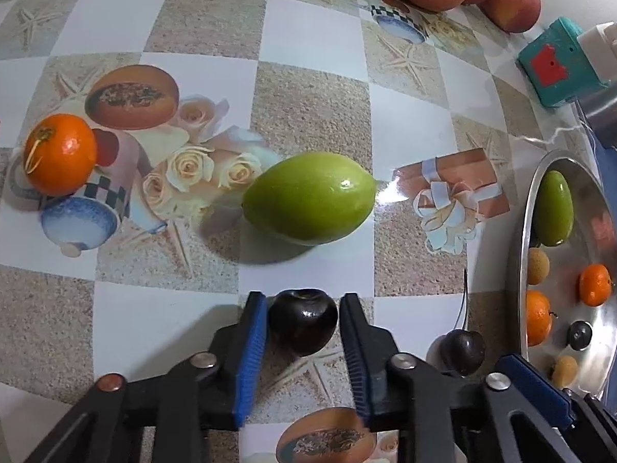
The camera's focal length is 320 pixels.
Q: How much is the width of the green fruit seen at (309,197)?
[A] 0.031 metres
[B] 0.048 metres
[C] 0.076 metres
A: B
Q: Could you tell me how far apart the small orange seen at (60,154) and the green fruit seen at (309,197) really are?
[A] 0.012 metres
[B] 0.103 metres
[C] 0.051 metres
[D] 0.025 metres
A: B
